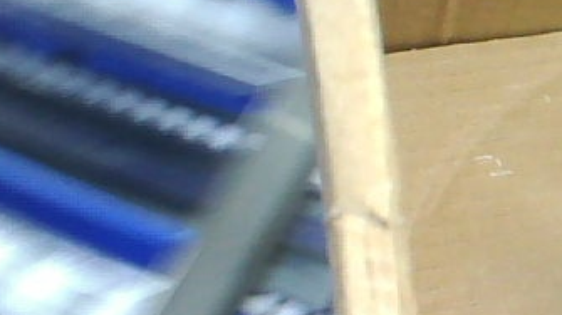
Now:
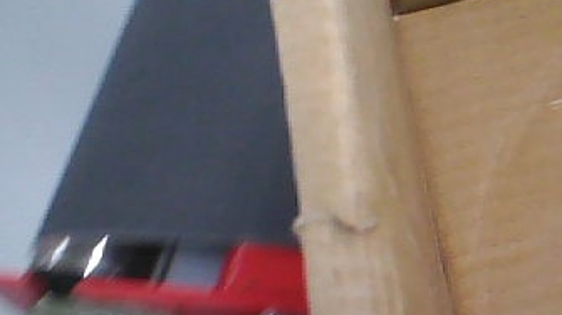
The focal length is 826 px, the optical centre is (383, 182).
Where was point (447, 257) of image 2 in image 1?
hidden
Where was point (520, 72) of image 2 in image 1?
[452, 130]
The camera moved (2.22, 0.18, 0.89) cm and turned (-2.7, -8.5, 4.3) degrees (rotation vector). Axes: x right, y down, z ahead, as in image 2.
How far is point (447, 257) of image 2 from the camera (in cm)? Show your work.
Match in image 1: hidden, so can't triangulate
Depth by eye ≈ 29.1 cm
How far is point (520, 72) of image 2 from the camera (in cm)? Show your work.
Match in image 1: (452, 130)
Lens distortion: small
With the camera's turn undone = (452, 130) rotated by (2.7, 8.5, -4.3) degrees = (573, 79)
Parallax in x = 573 - 520 = 53 px
Pixels from centre = 573 - 383 = 190 px
Depth = (focal length * move right - pixels from centre * move ahead) / parallax = (826 * 2.22 - 190 * 0.89) / 53 = (1833.72 - 169.1) / 53 = 1664.62 / 53 = 31.4 cm
